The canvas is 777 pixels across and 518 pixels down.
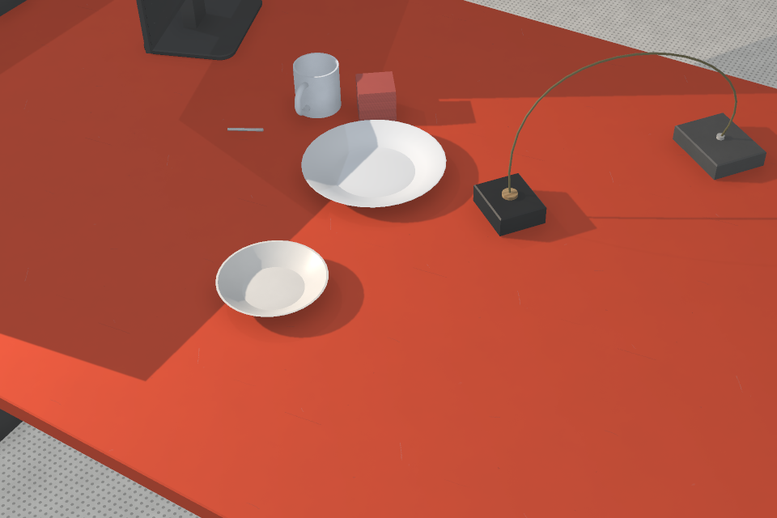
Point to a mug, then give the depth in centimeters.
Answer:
(316,85), 189.6 centimeters

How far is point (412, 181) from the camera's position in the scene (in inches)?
70.87

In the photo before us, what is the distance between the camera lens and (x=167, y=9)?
6.439ft

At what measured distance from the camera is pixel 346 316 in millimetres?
1591

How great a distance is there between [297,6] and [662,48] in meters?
1.909

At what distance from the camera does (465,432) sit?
1.435 meters

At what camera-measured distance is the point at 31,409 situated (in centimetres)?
148.0

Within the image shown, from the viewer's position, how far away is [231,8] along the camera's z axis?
2.193 metres

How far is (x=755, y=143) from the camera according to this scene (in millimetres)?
1812

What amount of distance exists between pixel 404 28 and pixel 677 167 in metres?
0.598

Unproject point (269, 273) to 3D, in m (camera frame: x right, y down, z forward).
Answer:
(-0.167, 0.020, 1.653)

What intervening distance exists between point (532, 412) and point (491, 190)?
402 mm

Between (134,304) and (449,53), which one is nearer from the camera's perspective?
(134,304)

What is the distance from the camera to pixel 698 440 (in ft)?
4.652

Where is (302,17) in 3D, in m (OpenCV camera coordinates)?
(-0.160, -0.449, 2.183)

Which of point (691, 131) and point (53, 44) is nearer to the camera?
point (691, 131)

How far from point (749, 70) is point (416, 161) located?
7.192 feet

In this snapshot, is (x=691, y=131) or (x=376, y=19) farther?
(x=376, y=19)
